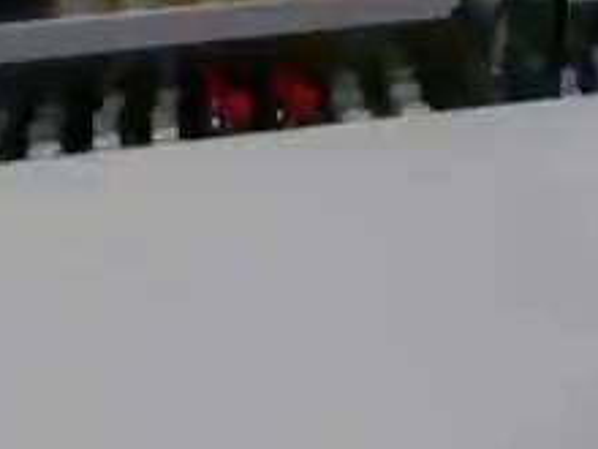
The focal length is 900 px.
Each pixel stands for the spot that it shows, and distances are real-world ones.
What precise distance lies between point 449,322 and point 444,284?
0.083 ft

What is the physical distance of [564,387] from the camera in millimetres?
292

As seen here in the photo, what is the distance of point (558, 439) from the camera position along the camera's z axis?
0.271 meters

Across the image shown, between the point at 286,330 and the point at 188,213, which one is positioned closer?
the point at 286,330

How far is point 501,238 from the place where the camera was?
0.379 metres

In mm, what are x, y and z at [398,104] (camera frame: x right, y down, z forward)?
(119, -142, 1082)

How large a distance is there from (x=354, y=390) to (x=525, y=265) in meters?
0.102

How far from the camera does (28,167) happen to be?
1.532 ft

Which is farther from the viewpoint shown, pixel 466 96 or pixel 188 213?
pixel 466 96

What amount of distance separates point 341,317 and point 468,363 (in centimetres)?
5.4

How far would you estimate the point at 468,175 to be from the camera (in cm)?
43.0

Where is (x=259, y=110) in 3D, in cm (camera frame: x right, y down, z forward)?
(-4.6, -13.3, 106.8)

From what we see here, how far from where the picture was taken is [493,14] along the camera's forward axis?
2.991ft

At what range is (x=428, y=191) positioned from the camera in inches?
16.41

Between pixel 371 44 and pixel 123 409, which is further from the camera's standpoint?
pixel 371 44

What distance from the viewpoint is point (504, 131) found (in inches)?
18.48

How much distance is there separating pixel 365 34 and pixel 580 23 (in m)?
0.291

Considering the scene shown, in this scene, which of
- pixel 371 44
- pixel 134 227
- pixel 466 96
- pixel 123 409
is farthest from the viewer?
pixel 371 44

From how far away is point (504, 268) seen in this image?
35.8 cm

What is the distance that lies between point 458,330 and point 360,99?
0.796 meters

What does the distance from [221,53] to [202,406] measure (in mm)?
901

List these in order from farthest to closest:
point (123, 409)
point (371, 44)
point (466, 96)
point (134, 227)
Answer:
point (371, 44) > point (466, 96) > point (134, 227) > point (123, 409)

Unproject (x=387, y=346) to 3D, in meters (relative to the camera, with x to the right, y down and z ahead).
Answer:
(0.032, 0.044, 0.319)
